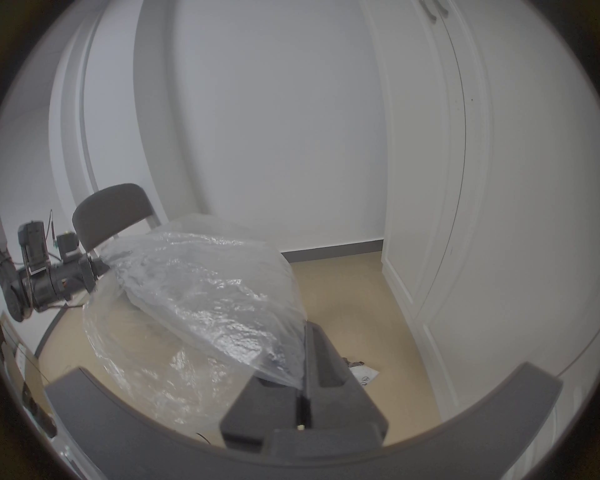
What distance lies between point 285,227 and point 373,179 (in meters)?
0.586

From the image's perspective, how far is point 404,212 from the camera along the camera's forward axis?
53.1cm

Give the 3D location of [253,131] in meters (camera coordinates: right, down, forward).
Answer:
(-0.238, -0.561, 0.711)

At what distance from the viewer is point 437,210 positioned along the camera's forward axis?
1.162 feet

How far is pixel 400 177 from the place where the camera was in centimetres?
51.8

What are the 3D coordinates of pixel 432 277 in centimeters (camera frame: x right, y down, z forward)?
(40.5, 11.3, 40.3)

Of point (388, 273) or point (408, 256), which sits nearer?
point (408, 256)

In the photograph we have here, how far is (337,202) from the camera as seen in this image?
0.897 metres

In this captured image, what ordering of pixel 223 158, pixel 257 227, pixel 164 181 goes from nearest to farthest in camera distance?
pixel 164 181 → pixel 223 158 → pixel 257 227

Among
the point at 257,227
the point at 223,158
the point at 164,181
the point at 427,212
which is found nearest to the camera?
the point at 427,212

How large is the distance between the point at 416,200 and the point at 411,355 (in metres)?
0.576

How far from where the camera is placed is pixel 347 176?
821 millimetres

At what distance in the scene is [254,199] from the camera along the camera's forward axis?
90.0cm

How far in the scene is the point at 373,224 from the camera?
0.959 metres

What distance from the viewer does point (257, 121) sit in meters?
0.685

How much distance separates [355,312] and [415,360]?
1.114 ft

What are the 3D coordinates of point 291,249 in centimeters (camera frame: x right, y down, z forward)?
(-5.8, 5.7, 106.7)

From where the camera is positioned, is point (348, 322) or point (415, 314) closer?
point (415, 314)

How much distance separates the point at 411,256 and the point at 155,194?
3.741 feet

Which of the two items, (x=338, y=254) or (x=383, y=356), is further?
(x=338, y=254)

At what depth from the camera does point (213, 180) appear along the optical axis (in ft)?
2.753

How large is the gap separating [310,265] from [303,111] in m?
0.892

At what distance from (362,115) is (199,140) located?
88.4 cm
